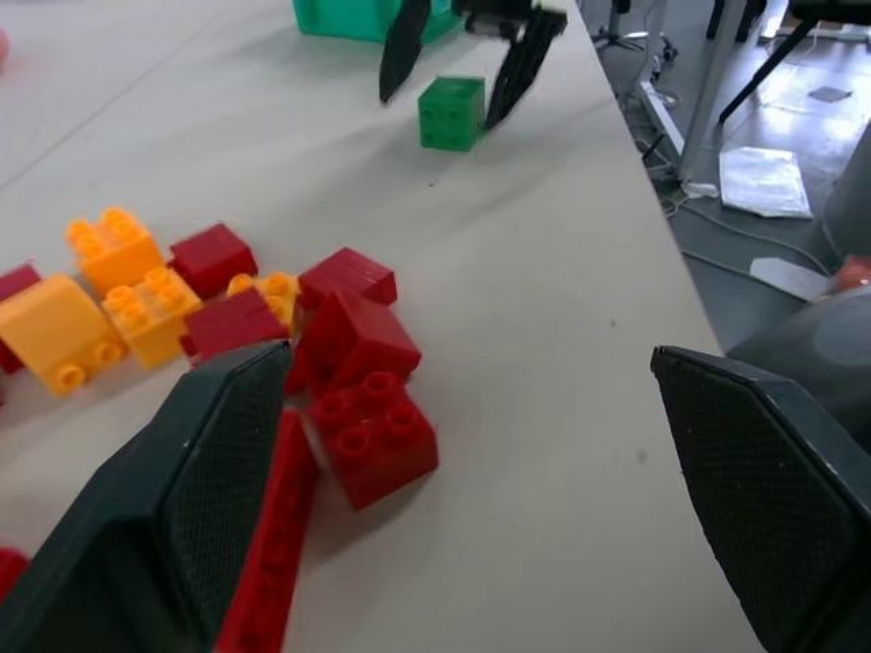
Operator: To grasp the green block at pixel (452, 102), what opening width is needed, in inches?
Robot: approx. 1.5 in
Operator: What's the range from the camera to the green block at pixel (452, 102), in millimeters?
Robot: approx. 299 mm
